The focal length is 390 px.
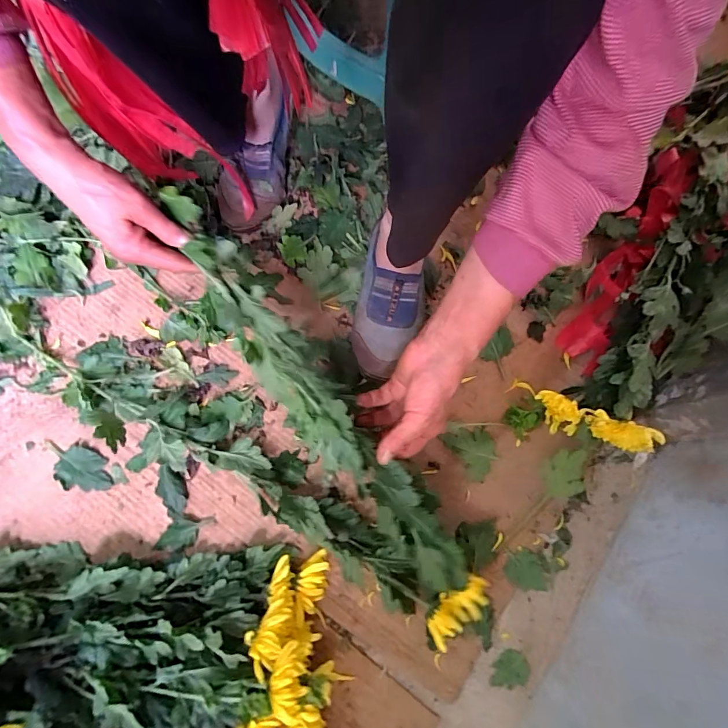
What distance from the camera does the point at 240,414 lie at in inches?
19.46

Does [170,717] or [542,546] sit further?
[542,546]

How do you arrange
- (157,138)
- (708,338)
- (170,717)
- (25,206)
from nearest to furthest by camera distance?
(170,717) < (157,138) < (708,338) < (25,206)

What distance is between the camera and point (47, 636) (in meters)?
0.382

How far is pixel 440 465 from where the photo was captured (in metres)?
0.487

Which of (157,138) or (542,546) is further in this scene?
(542,546)

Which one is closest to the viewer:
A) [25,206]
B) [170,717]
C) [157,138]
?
[170,717]

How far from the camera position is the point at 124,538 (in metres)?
0.469

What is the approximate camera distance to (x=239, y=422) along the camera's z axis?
0.493 m

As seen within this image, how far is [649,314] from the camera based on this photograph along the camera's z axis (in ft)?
1.502

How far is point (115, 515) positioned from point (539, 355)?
1.850 feet

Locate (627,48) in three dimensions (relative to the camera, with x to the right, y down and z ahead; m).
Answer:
(0.145, -0.174, 0.218)

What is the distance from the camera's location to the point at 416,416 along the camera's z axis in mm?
359

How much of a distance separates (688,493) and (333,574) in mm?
392

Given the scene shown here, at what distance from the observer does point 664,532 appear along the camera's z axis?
1.345ft

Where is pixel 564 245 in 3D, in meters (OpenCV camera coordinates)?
(0.148, -0.087, 0.292)

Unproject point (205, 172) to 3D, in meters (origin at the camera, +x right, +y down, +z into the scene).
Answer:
(-0.224, -0.271, 0.558)

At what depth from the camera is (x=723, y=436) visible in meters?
0.409

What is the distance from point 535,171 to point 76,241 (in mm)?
571

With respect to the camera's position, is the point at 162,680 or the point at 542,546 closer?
the point at 162,680

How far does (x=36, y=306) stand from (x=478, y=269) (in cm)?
56.9

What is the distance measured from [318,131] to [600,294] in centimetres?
46.6

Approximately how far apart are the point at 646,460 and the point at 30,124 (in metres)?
0.707
